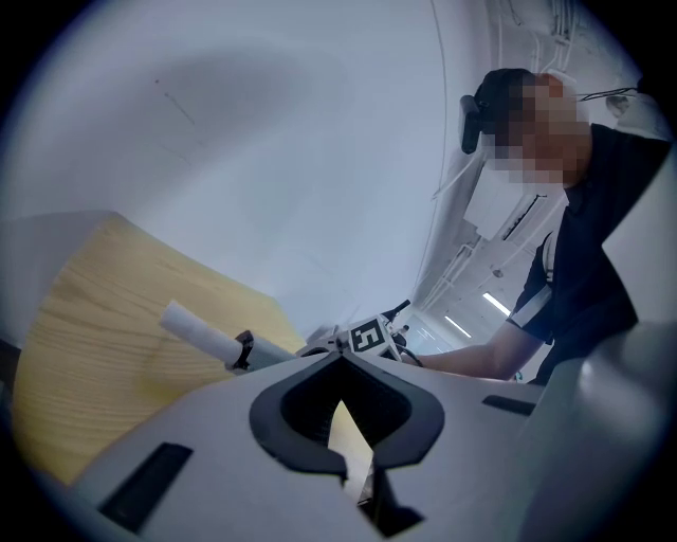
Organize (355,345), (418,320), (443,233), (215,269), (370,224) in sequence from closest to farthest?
(355,345) < (215,269) < (370,224) < (443,233) < (418,320)

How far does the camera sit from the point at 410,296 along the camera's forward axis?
3675 mm

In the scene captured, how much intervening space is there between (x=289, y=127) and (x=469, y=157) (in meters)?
1.902

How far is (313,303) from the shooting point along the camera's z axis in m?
0.883

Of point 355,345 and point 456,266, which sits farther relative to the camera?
point 456,266

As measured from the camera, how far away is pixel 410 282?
2.488m

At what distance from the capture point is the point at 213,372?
0.178 meters

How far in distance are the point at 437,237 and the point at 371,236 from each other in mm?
1645

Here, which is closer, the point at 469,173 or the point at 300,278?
the point at 300,278

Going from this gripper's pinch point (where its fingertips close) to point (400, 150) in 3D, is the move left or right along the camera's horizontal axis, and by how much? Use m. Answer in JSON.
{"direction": "right", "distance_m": 0.269}

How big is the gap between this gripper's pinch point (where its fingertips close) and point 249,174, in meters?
0.429

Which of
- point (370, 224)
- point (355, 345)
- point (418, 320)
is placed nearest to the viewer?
point (355, 345)

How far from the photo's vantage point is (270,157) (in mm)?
333

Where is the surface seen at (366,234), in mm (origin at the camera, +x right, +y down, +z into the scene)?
(146, -192, 825)

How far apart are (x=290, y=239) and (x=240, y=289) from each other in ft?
0.762

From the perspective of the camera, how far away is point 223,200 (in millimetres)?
325

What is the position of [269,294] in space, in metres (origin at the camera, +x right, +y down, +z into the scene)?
(-0.282, 0.097, 0.618)

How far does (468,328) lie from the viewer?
461.2 cm

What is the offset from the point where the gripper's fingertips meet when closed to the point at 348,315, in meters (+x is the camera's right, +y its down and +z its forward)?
(0.080, 0.351, 1.294)

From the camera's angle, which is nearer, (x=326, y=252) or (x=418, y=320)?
(x=326, y=252)

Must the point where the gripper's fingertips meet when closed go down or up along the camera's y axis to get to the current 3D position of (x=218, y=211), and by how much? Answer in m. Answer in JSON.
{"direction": "up", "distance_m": 0.202}

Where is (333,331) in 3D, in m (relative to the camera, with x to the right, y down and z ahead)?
(-0.034, 0.412, 1.041)

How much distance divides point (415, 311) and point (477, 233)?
4598 millimetres

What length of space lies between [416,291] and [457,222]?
6.535ft

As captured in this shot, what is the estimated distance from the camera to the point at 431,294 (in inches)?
164.08

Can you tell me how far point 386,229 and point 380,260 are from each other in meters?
0.278

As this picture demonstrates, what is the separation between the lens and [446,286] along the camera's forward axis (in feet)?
10.386
